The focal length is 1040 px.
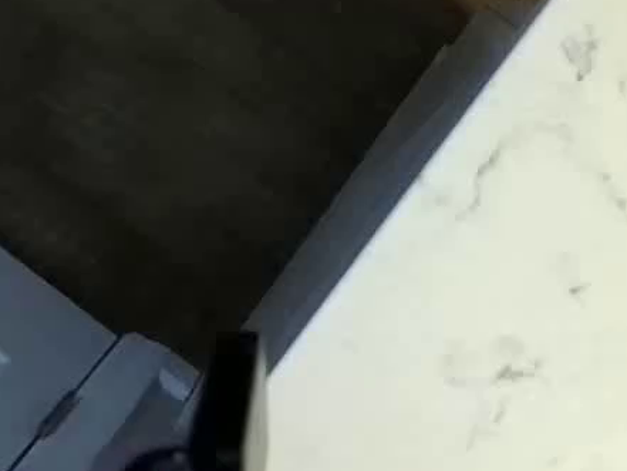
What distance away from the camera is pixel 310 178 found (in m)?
1.32

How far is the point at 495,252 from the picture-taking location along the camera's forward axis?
1.313 ft

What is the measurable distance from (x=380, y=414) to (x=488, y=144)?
11.7 centimetres

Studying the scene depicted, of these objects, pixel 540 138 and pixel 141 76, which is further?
pixel 141 76

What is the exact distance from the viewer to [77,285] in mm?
1394

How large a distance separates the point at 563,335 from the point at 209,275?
0.99 metres

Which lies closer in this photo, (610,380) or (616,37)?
(616,37)

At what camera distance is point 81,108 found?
133.7 cm

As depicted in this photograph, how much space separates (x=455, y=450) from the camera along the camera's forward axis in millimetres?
419

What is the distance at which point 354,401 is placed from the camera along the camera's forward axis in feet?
1.38

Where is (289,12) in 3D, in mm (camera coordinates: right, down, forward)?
(-28, -269, 1275)

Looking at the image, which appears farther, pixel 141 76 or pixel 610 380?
pixel 141 76

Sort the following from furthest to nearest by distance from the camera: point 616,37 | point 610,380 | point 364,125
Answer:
point 364,125
point 610,380
point 616,37

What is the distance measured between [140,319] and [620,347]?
41.49 inches

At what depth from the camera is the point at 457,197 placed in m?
0.40

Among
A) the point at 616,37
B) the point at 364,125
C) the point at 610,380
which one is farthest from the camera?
the point at 364,125

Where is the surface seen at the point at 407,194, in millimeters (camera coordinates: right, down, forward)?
(36, -16, 399)

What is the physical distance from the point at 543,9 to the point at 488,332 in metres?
0.12

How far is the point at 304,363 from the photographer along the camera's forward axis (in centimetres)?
41.7

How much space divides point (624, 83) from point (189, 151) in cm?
99.0

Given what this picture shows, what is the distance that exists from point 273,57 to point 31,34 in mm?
303

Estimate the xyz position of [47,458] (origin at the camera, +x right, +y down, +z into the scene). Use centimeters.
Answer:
(-27.3, 23.1, 108.0)

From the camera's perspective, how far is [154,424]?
1266 millimetres
